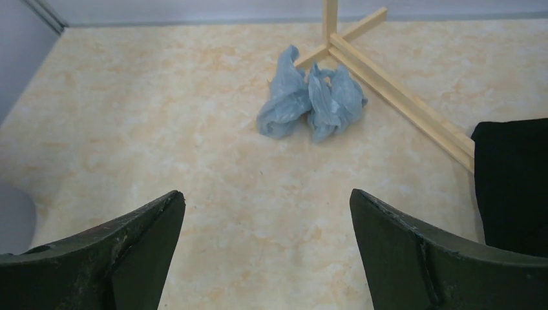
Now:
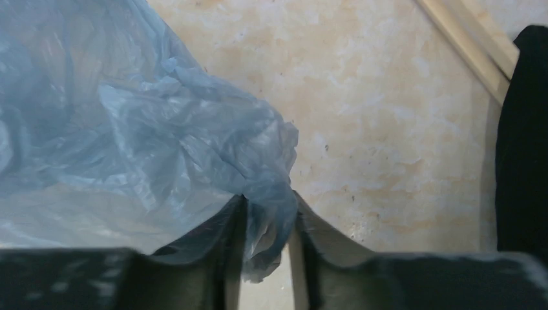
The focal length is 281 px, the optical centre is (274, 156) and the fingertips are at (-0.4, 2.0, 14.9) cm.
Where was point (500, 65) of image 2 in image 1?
[464, 150]
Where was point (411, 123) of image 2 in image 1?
[414, 196]
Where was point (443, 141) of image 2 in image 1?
[441, 207]
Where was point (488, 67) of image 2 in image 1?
[459, 152]
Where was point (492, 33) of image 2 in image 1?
[452, 132]
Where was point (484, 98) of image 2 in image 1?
[464, 172]
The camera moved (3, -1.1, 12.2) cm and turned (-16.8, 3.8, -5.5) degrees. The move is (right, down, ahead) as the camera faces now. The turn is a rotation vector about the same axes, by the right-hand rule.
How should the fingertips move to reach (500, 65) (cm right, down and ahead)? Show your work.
Same point in image 1: (464, 150)
Lens distortion: small
Corrected for the turn = (464, 150) rotated by (16.8, -3.8, 5.5) degrees = (448, 85)
Parallax in x = 448 - 500 = -52 px
Pixels from centre = 448 - 274 = 174 px
Depth = (focal length · move right - pixels from centre · move ahead) / parallax = (281 · 3 - 174 · 12.2) / (-52) = (843 - 2122.8) / (-52) = -1279.8 / (-52) = 24.6 cm
Right of the camera ≈ 20.2 cm
Down from the camera ≈ -8.1 cm
From the fingertips = (right, down, depth) - fingertips = (20.2, -8.1, 24.6) - (-0.4, 2.0, 14.9) = (20.6, -10.1, 9.7) cm
Between the fingers? no
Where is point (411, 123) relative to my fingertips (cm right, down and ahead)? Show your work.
Same point in image 1: (414, 196)
Lens distortion: small
Corrected for the turn = (414, 196) rotated by (16.8, -3.8, 5.5) degrees = (390, 125)
Parallax in x = 390 - 411 = -21 px
Pixels from centre = 390 - 274 = 116 px
Depth = (focal length · move right - pixels from centre · move ahead) / parallax = (281 · 3 - 116 · 12.2) / (-21) = (843 - 1415.2) / (-21) = -572.2 / (-21) = 27.2 cm
Right of the camera ≈ 13.5 cm
Down from the camera ≈ -3.4 cm
From the fingertips = (right, down, depth) - fingertips = (13.5, -3.4, 27.2) - (-0.4, 2.0, 14.9) = (13.9, -5.4, 12.3) cm
Between the fingers? no
